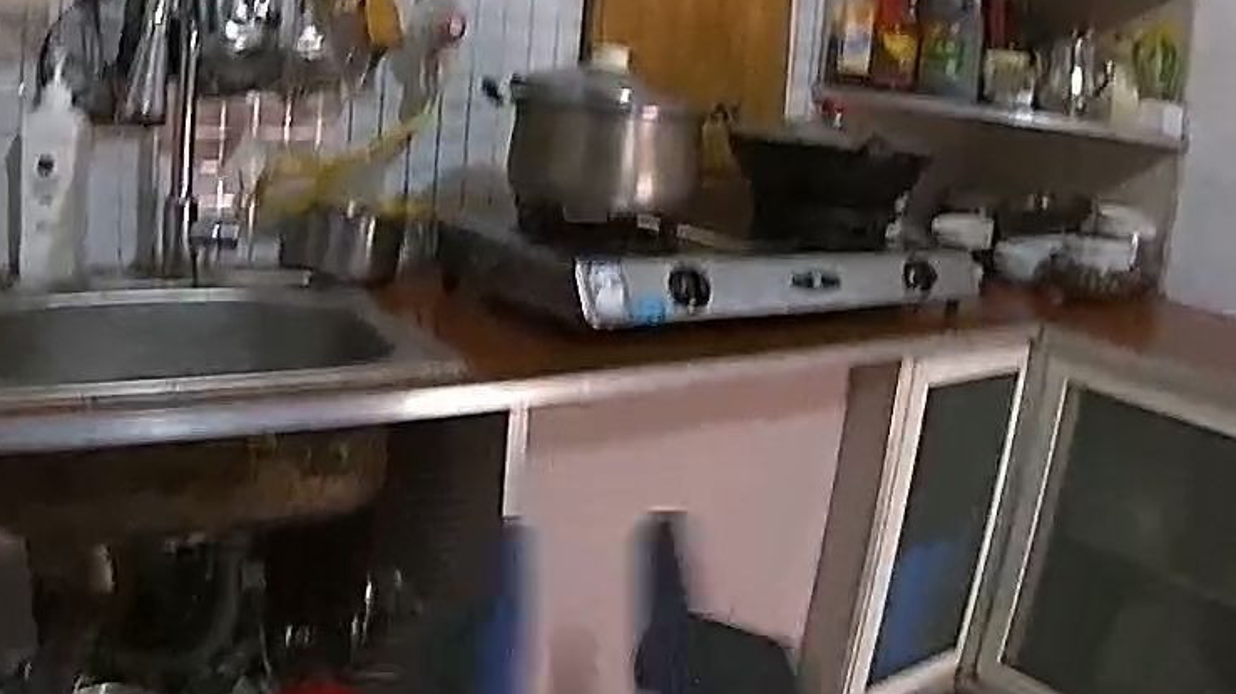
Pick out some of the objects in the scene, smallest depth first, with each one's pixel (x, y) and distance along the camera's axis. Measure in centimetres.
- gas stove: [623, 278]; 112.5 cm
- white soap bottle: [49, 156]; 116.0 cm
- silver cooking pot: [592, 141]; 121.8 cm
- silver cooking pot: [358, 244]; 135.0 cm
- black wok: [788, 169]; 144.3 cm

